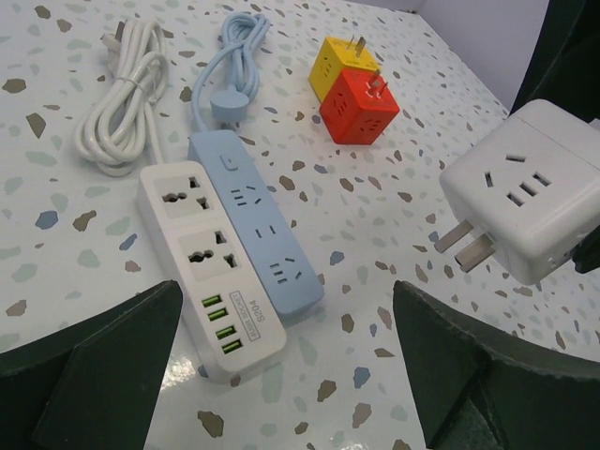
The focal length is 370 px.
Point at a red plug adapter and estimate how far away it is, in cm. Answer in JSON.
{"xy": [359, 107], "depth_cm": 38.3}
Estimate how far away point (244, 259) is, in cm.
25.7
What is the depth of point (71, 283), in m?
0.23
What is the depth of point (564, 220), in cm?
14.0
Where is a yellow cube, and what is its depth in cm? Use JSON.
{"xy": [336, 55], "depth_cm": 42.2}
